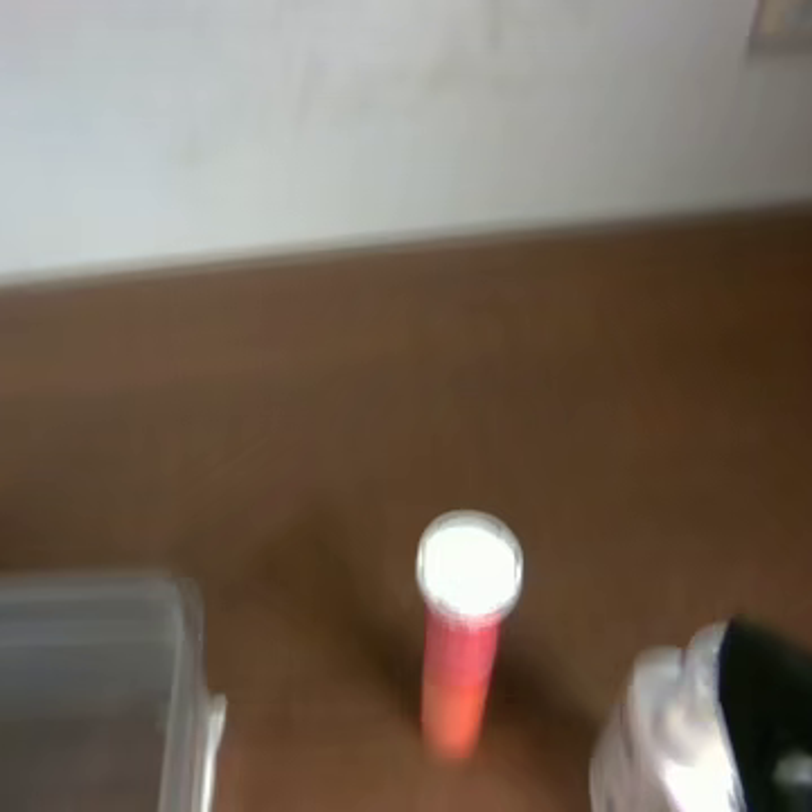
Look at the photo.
Operator: Seen from the camera, does reaching the white bottle located at (664,768) from its right put the hand between the white cap located at (468,555) and the white bottle located at (664,768)?
1. no 2. yes
Robot: 1
Operator: To push the white cap located at (468,555) away from the white bottle located at (664,768), which side of the white cap located at (468,555) does my hand go on, left or right, from the camera's view?
1. left 2. right
Robot: 2
